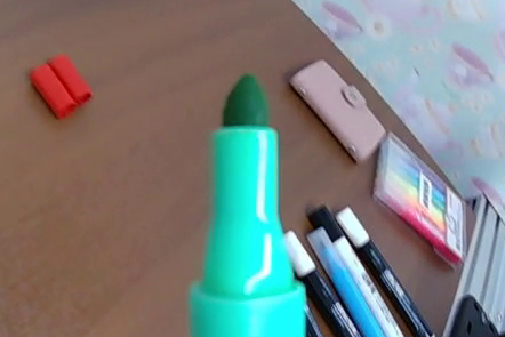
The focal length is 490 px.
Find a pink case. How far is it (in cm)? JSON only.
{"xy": [336, 99], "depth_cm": 47.0}
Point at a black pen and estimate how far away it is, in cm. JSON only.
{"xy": [367, 251], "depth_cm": 39.7}
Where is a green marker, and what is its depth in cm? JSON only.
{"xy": [247, 297], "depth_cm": 5.0}
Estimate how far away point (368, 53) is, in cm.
61.7
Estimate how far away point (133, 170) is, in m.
0.312
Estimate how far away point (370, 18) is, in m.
0.590
